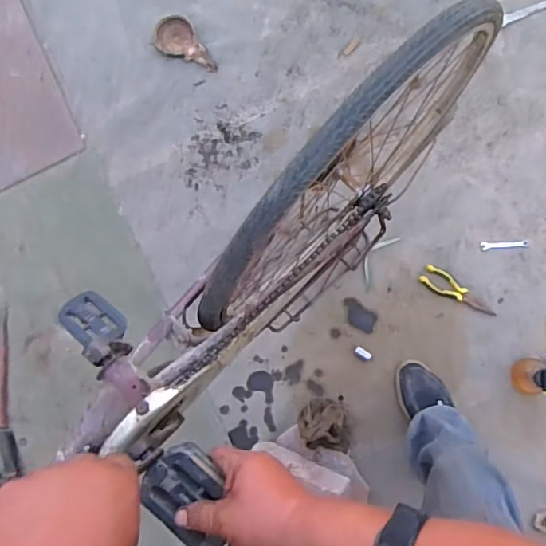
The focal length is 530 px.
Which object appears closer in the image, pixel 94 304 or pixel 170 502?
pixel 170 502

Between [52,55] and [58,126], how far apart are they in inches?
6.88

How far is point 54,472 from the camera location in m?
0.353

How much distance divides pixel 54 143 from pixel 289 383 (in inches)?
31.98

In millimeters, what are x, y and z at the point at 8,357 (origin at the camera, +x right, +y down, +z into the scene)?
(-615, 198, 1326)

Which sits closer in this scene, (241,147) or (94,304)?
(94,304)

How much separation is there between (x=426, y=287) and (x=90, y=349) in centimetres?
80.1

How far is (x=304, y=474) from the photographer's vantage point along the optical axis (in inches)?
42.10

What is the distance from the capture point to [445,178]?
1.253 metres

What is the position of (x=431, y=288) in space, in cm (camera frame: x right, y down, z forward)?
(37.5, 3.4, 121.9)

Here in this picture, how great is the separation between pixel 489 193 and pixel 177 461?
1.022 m

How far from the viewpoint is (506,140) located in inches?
48.51

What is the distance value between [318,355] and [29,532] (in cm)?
95.5

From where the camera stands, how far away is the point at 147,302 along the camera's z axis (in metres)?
1.325

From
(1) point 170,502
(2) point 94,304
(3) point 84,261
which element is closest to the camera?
(1) point 170,502

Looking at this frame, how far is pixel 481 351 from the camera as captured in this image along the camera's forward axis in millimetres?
1189

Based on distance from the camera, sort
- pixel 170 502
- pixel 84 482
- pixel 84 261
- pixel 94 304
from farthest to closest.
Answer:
pixel 84 261 > pixel 94 304 > pixel 170 502 > pixel 84 482

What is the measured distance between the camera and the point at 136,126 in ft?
4.383

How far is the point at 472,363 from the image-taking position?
1.190m

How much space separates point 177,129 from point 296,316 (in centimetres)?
55.4

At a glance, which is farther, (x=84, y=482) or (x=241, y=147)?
(x=241, y=147)

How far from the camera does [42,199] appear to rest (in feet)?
4.412

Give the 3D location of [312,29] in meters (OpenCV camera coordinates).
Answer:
(0.102, -0.597, 1.295)
